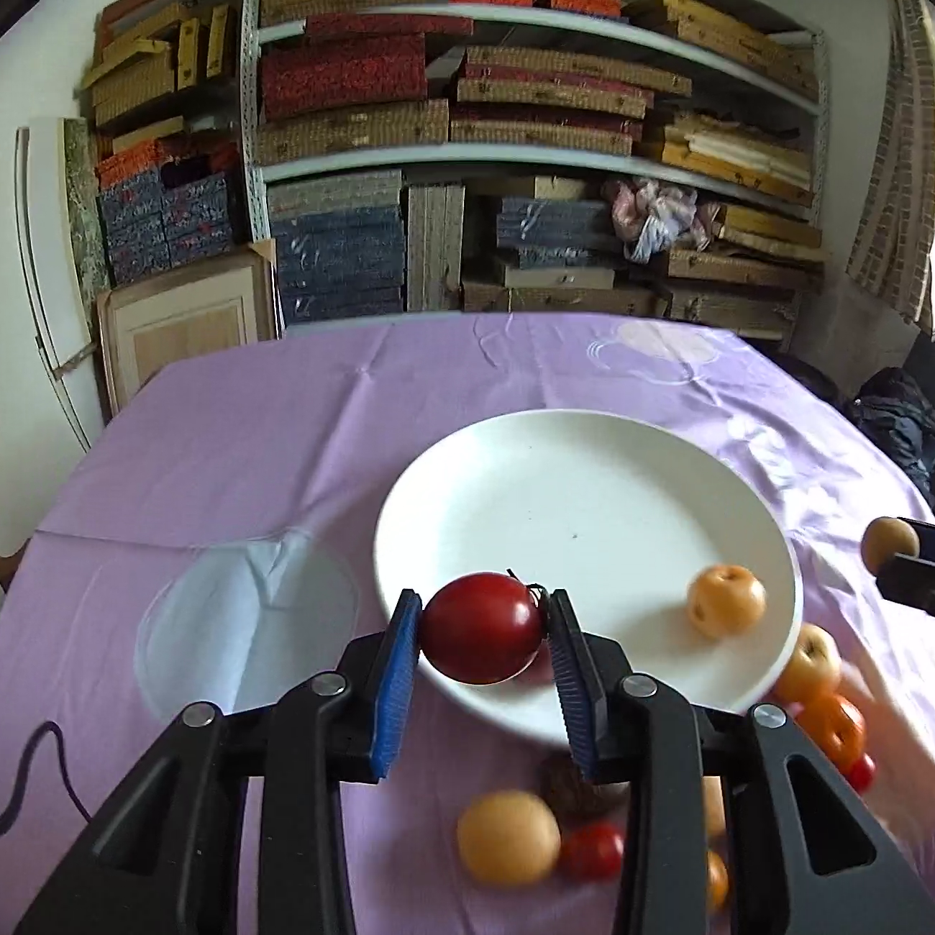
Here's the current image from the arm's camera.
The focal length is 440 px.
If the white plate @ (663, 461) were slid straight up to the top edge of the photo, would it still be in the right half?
Yes.
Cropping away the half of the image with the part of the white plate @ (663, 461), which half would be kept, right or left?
Left.
